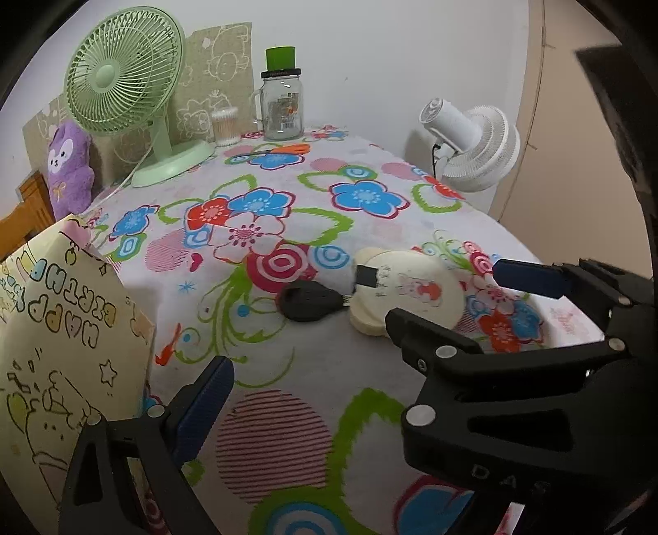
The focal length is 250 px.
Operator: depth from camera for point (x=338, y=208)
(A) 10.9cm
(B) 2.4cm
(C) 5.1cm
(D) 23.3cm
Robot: (D)
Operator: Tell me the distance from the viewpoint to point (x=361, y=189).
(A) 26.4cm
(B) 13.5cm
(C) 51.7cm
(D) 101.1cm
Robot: (A)
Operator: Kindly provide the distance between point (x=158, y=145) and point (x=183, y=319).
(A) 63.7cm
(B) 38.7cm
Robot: (B)
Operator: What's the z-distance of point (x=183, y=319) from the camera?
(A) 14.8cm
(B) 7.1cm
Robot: (A)
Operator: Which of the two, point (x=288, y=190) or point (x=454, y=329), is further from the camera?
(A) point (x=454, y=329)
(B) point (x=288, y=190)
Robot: (B)
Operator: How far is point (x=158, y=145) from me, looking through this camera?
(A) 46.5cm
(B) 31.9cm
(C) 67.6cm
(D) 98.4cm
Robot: (B)
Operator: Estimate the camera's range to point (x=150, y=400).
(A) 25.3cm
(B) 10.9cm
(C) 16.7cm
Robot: (B)
